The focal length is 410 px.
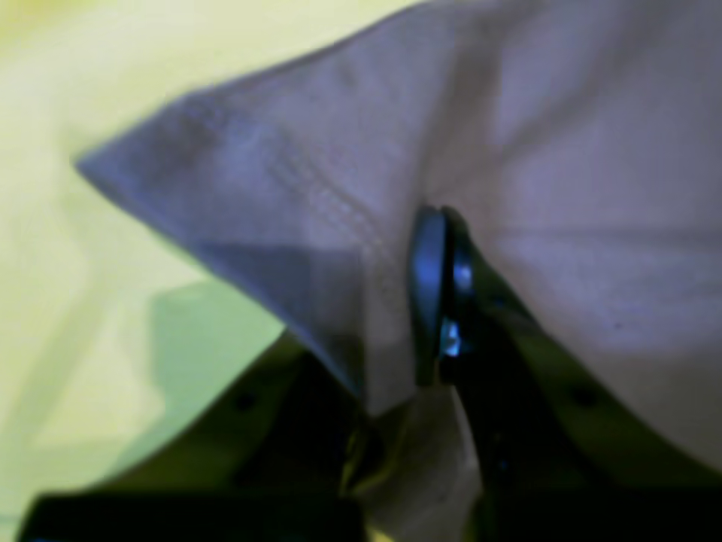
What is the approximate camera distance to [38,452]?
0.347 ft

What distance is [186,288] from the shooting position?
0.361ft

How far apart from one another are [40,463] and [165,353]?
37mm

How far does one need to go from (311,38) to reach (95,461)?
12.4 cm

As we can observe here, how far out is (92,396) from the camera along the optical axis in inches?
4.25

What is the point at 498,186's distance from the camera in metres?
0.136

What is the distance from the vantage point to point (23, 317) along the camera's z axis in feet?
0.354

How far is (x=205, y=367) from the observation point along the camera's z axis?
11.0cm

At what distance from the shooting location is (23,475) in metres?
0.105

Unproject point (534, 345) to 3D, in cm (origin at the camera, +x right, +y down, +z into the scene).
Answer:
(3.3, 1.4, 7.5)

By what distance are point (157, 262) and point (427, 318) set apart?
2.72 inches

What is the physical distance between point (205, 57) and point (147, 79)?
0.016m

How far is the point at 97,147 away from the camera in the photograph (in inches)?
4.43

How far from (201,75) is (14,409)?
9.4 centimetres

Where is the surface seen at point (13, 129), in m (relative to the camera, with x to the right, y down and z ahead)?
(-0.084, -0.035, 0.110)

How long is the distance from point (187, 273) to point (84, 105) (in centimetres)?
5.0

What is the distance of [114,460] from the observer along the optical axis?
0.107 metres

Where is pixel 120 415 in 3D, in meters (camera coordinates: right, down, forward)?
(-0.058, 0.036, 0.108)
